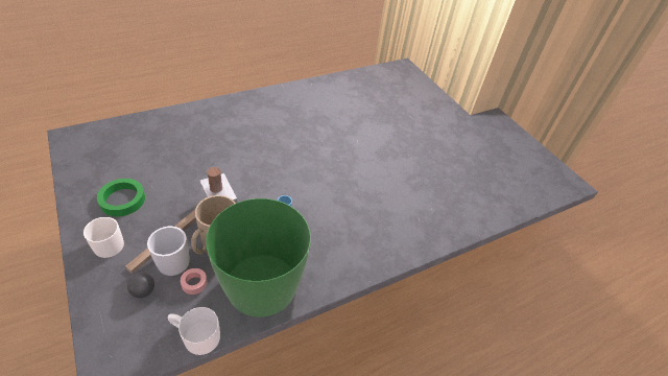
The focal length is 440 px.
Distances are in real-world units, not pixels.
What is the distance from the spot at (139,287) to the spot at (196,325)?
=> 13.7 centimeters
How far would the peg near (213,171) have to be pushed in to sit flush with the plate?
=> 5.5 centimeters
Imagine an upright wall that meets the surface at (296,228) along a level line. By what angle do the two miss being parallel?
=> 5 degrees
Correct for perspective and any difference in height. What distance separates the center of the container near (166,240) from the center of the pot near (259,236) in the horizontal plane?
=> 20.5 centimeters
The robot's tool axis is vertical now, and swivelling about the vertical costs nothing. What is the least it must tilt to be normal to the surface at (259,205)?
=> 87 degrees
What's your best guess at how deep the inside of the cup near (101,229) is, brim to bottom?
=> 5.3 centimeters
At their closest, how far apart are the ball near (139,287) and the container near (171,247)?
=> 2.4 centimeters
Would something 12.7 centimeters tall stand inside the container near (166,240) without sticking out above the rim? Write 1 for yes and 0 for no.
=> 0
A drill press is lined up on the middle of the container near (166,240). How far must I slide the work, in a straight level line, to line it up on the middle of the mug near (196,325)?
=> 19.6 centimeters
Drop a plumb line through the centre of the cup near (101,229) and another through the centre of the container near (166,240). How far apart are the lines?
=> 15.5 centimeters
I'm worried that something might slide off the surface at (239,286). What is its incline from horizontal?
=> 86 degrees
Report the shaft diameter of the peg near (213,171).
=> 3.0 centimeters
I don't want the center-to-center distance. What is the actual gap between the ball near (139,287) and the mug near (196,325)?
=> 7.7 centimeters
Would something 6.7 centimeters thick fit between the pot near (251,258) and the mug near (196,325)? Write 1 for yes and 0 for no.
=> 0
